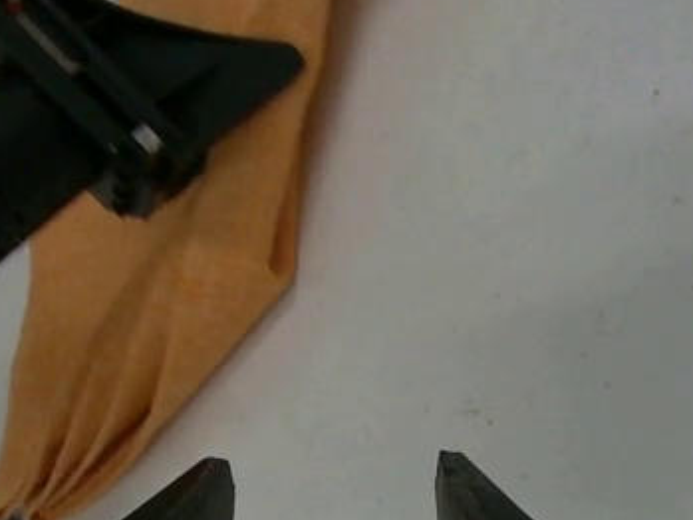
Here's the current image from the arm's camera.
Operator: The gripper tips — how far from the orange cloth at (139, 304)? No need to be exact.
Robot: About 12 in.
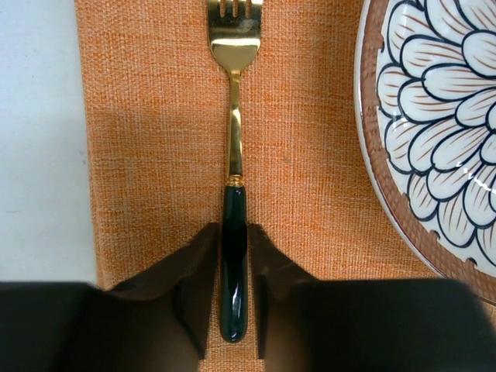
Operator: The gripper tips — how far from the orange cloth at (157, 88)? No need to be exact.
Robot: About 3 in.
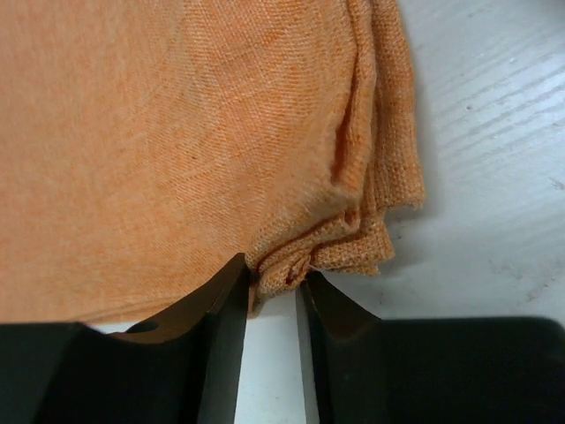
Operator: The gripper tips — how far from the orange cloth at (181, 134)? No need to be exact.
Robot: About 3 in.
